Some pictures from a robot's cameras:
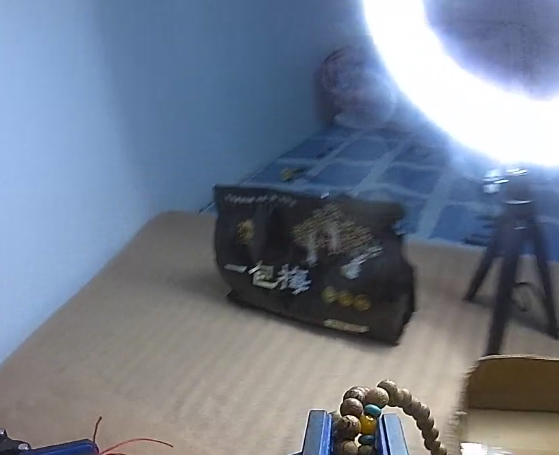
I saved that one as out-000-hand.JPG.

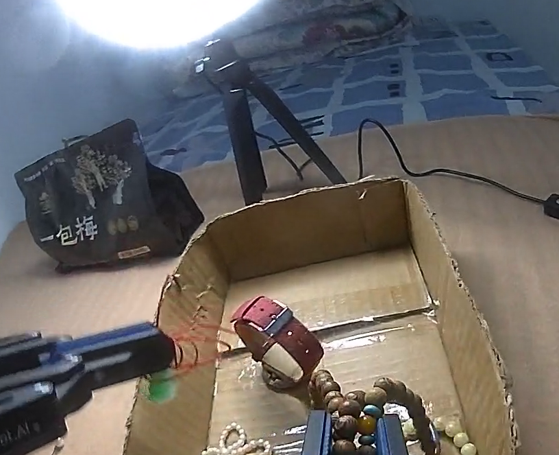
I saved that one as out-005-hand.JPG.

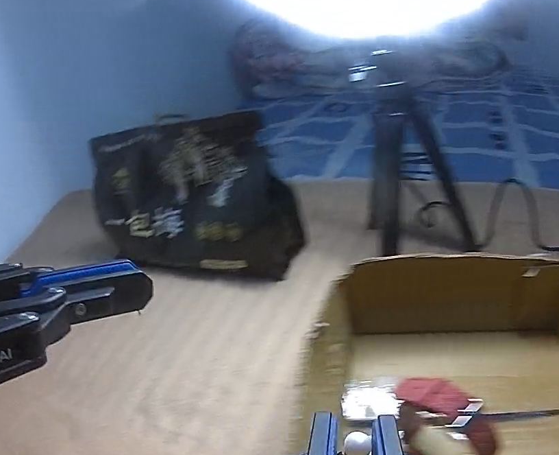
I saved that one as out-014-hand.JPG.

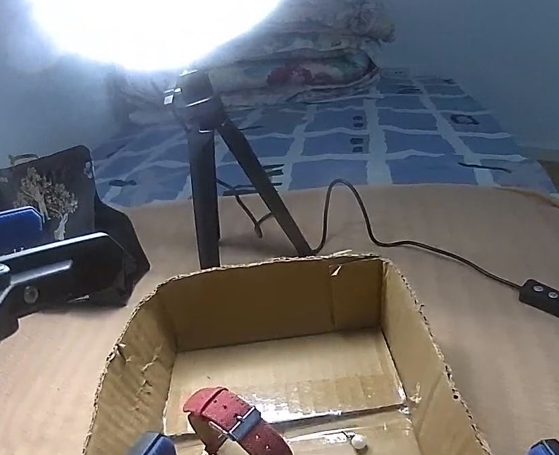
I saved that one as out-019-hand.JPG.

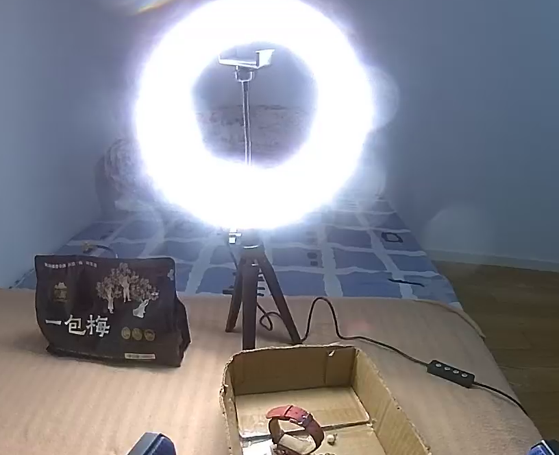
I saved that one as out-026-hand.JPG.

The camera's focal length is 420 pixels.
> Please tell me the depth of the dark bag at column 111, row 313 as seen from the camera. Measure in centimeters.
roughly 56.3 cm
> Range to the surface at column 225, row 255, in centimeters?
roughly 100.7 cm
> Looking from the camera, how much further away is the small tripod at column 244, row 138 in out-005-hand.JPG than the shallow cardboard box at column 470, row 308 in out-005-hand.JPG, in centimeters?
roughly 19.3 cm
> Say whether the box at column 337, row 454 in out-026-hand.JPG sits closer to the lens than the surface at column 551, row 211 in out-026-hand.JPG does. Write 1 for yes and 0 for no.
1
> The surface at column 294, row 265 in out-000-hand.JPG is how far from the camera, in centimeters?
roughly 46.8 cm
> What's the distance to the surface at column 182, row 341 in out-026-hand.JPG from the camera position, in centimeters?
roughly 58.5 cm
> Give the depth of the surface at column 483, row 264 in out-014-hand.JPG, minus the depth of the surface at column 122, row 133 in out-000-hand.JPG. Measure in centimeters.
-44.3 cm
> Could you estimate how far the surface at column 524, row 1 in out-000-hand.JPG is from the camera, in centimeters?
roughly 25.0 cm
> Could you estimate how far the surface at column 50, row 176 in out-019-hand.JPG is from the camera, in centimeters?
roughly 35.6 cm
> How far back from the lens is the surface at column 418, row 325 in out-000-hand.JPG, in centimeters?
roughly 44.2 cm
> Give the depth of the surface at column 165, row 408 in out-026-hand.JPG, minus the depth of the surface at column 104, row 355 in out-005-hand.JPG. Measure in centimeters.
31.6 cm
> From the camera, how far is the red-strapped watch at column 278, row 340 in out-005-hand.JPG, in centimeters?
roughly 22.2 cm
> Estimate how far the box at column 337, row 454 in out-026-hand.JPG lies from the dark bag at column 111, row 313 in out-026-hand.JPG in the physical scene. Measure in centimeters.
roughly 36.5 cm
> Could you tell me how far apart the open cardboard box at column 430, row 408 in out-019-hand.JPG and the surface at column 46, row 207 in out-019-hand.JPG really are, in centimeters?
roughly 37.5 cm
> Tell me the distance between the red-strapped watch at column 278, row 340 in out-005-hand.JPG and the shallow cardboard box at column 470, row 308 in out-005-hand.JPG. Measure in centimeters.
roughly 10.2 cm
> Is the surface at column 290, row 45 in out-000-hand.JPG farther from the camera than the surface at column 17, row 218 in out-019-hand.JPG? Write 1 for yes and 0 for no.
1
